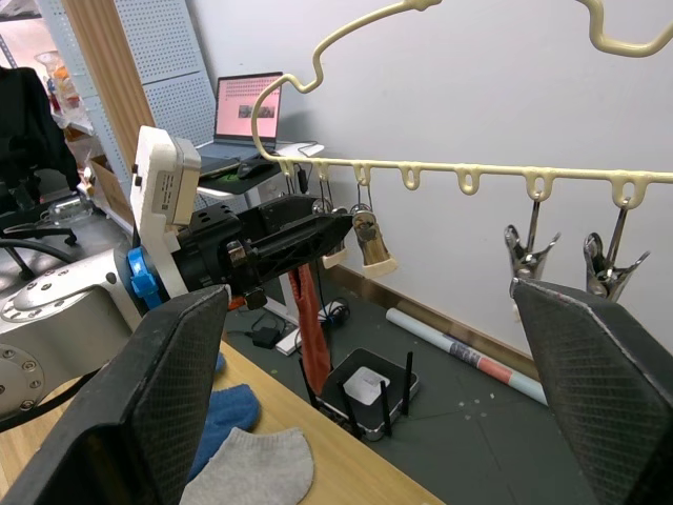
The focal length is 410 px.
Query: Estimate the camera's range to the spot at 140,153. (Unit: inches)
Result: I'd estimate 8.2 in.
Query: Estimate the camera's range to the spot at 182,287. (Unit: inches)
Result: I'd estimate 9.0 in.
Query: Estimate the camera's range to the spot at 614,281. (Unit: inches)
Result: I'd estimate 7.2 in.
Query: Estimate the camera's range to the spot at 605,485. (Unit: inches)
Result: I'd estimate 2.8 in.
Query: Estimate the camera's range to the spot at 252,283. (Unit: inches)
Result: I'd estimate 9.5 in.
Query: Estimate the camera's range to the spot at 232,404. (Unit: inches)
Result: I'd estimate 16.2 in.
